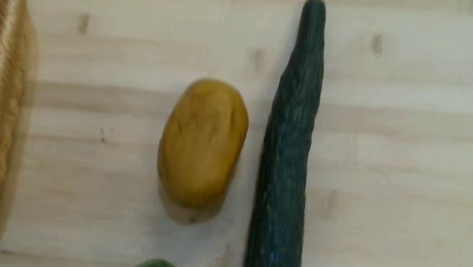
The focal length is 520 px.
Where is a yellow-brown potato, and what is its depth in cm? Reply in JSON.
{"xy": [206, 126], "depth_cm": 34.0}
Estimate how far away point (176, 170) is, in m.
0.338
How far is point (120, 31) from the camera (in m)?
0.439
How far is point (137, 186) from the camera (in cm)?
39.0
